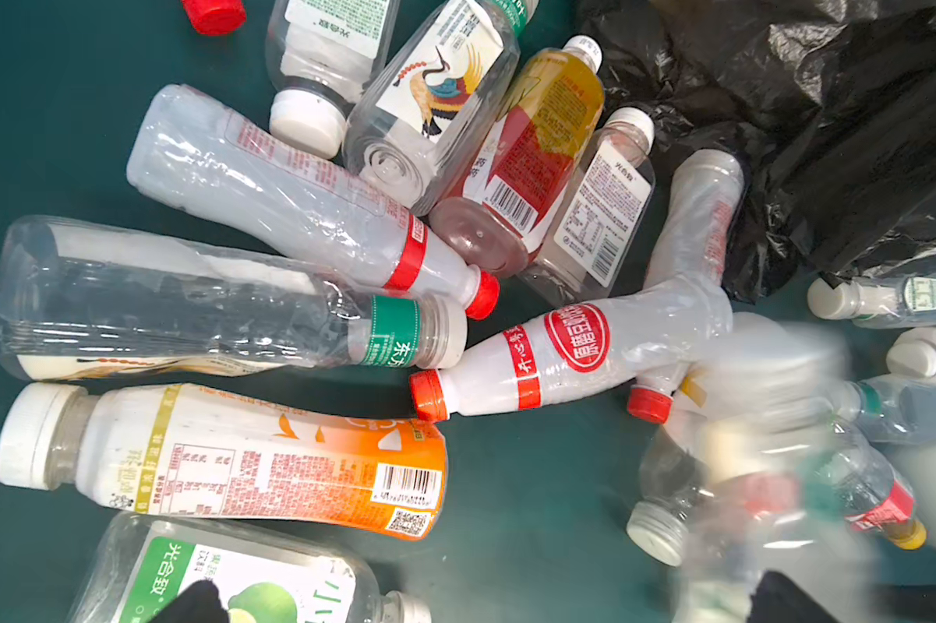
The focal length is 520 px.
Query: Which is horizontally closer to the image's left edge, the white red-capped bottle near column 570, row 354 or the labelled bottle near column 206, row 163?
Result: the labelled bottle
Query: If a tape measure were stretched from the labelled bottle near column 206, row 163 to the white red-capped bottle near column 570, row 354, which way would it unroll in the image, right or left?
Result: right
